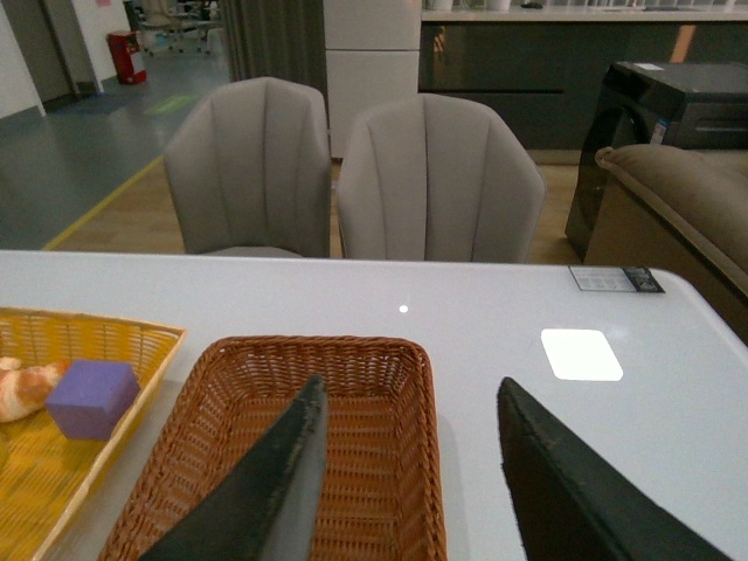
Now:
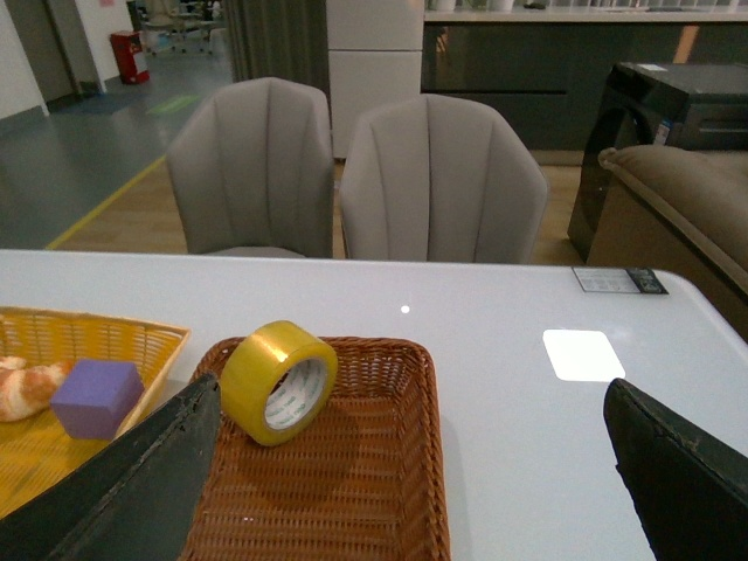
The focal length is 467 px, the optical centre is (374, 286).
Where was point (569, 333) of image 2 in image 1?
[566, 332]
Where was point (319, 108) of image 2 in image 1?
[316, 107]
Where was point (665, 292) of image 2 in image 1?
[661, 291]
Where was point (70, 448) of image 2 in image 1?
[66, 448]
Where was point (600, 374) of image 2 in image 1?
[596, 373]
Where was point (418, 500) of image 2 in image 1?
[416, 499]
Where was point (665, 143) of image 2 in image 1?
[662, 142]
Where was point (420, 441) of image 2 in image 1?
[417, 440]
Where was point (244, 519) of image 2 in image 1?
hidden
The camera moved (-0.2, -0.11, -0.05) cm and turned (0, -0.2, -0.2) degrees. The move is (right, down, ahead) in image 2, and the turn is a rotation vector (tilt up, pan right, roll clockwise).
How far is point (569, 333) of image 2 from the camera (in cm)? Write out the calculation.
Match in image 1: (566, 332)
Lens distortion: small
Without the rotation = (566, 332) rotated by (0, 0.2, 0.2) degrees = (568, 333)
Shift in x = 568 - 569 = -1 px, too small to triangulate
Depth: about 67.3 cm
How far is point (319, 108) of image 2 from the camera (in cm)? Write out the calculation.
Match in image 1: (316, 107)
Lens distortion: small
Without the rotation = (316, 107) rotated by (0, 0.2, 0.2) degrees = (318, 107)
Shift in x = 318 - 319 = -1 px, too small to triangulate
Depth: about 109.0 cm
